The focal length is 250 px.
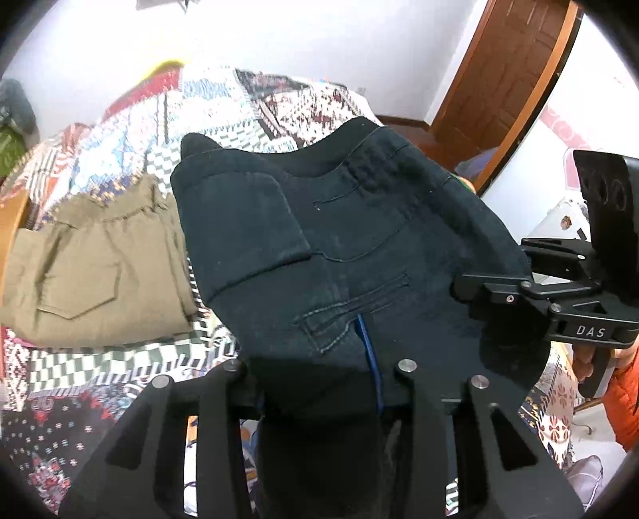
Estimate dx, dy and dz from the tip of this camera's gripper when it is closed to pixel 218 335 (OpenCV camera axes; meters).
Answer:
(-0.083, 0.028, 0.050)

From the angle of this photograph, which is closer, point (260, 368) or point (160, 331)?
point (260, 368)

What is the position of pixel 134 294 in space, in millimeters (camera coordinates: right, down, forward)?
(-154, 31, 159)

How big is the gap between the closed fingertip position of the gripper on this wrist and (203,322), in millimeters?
115

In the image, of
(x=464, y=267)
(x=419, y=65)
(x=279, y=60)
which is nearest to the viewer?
(x=464, y=267)

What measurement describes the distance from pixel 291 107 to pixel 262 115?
0.054 m

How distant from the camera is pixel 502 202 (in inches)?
41.83

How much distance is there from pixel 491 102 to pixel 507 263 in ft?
6.805

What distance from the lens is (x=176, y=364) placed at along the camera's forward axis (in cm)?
16.2

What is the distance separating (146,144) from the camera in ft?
1.004

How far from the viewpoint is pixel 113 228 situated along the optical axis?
18.5cm

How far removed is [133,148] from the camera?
296 millimetres

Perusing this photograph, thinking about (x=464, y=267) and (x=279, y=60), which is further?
(x=279, y=60)

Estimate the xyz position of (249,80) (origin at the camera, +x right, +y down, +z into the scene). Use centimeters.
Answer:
(-17.1, -42.5, 45.7)

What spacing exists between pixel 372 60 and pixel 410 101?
60.0 centimetres

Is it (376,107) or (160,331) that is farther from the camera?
(376,107)

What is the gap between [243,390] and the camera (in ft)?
0.223

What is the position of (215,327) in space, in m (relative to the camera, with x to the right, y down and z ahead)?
(-0.087, 0.057, 0.185)

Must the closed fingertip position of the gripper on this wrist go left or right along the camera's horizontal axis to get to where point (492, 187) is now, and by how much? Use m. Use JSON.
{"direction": "right", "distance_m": 0.961}

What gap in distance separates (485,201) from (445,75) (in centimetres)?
133.3

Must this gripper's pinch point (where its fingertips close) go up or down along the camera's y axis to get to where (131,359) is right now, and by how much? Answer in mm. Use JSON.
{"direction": "down", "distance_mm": 53}

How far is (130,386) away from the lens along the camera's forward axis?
0.448ft

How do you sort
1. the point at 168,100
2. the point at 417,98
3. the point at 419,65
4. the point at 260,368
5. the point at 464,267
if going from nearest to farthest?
1. the point at 260,368
2. the point at 464,267
3. the point at 168,100
4. the point at 419,65
5. the point at 417,98

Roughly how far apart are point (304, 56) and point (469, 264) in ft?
4.970

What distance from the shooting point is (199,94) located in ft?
1.206

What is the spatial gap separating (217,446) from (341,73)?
1748 mm

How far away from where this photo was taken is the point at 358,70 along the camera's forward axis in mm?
1287
